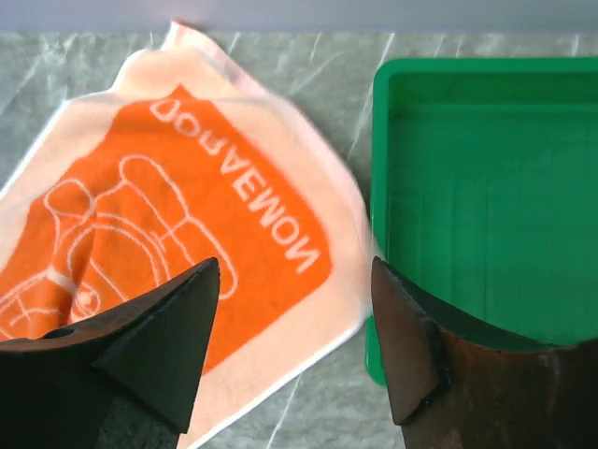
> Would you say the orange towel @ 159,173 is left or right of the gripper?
Left.
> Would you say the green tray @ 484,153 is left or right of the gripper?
Right.
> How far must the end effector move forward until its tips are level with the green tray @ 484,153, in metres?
Approx. 0.175 m.
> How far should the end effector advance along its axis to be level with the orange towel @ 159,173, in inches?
Approx. 7.2 in.
